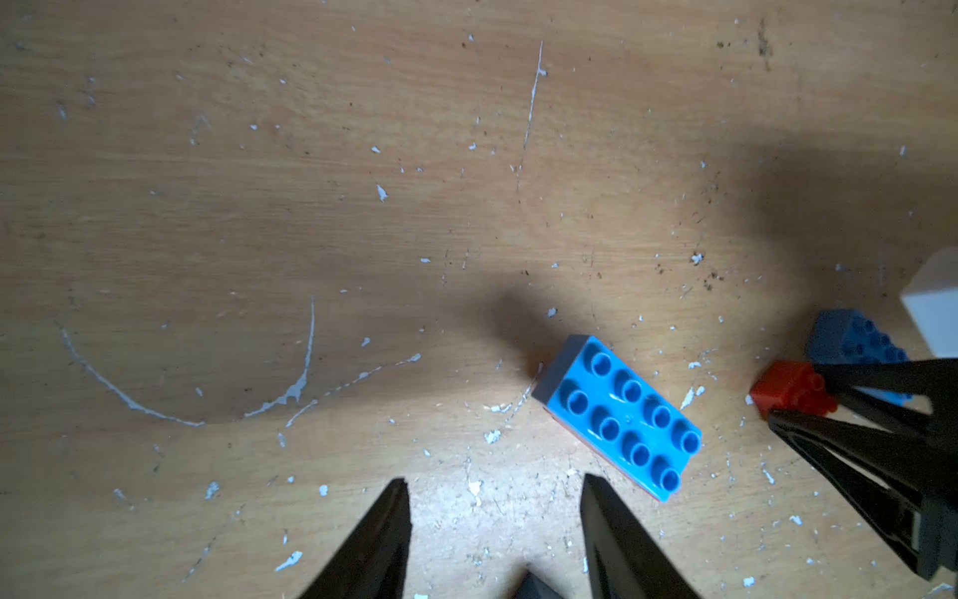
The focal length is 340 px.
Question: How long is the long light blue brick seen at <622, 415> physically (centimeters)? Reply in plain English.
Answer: At full length, the long light blue brick seen at <622, 415> measures close to 7.5 centimeters.

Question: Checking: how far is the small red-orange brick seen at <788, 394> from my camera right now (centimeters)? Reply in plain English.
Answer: Measured from the camera, the small red-orange brick seen at <788, 394> is 20.0 centimeters away.

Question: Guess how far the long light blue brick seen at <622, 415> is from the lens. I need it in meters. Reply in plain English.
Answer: Looking through the camera, the long light blue brick seen at <622, 415> is about 0.151 meters away.

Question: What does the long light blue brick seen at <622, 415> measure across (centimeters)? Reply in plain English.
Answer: The long light blue brick seen at <622, 415> is approximately 3.7 centimeters in width.

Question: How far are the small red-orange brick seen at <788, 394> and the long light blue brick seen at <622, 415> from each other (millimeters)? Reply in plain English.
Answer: A string stretched from the small red-orange brick seen at <788, 394> to the long light blue brick seen at <622, 415> would measure 128 millimeters.

